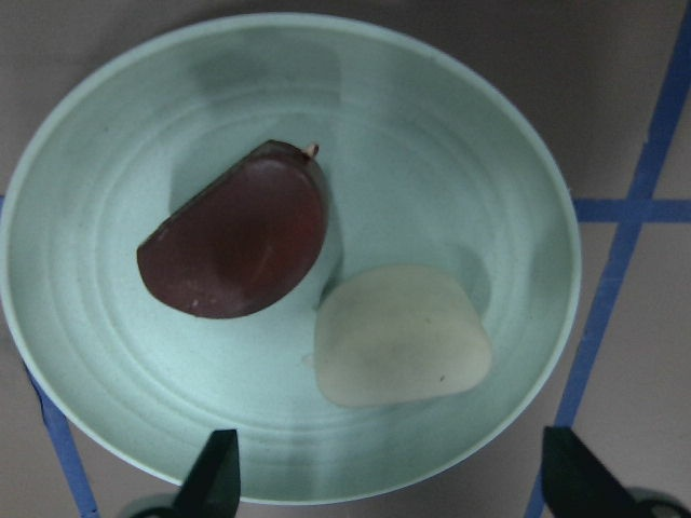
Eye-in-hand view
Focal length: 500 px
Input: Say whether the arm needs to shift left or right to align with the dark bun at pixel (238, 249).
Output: Left.
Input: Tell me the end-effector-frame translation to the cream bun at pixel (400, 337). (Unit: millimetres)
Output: Right 4 millimetres, up 32 millimetres, forward 6 millimetres.
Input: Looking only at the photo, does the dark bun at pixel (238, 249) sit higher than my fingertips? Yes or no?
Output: Yes.
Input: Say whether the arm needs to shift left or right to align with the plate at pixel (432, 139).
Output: Right.
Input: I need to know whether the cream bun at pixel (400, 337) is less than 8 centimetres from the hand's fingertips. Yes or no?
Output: Yes.
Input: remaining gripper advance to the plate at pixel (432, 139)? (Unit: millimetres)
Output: Approximately 18 millimetres.
